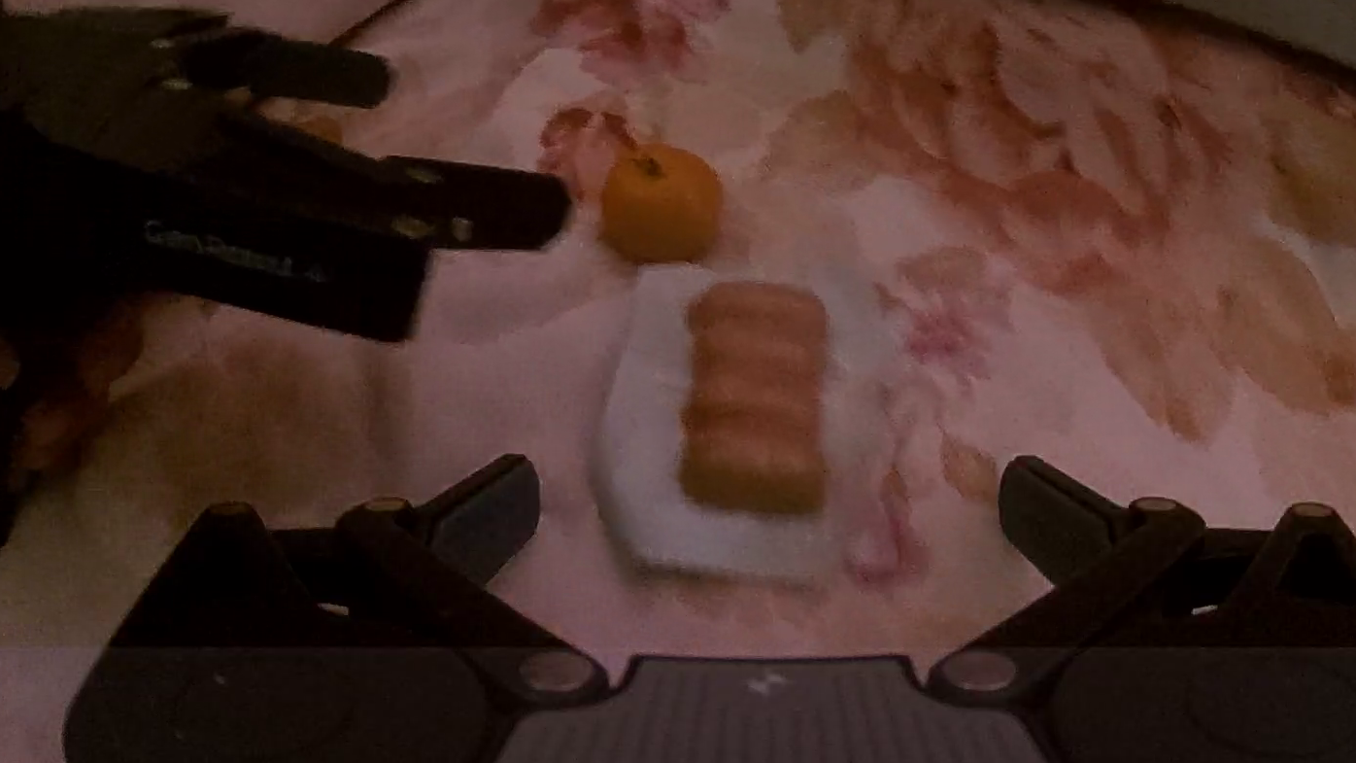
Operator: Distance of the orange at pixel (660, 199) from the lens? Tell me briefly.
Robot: The estimated depth of the orange at pixel (660, 199) from the camera is 201 mm.
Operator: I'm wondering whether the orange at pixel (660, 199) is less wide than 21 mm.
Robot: no
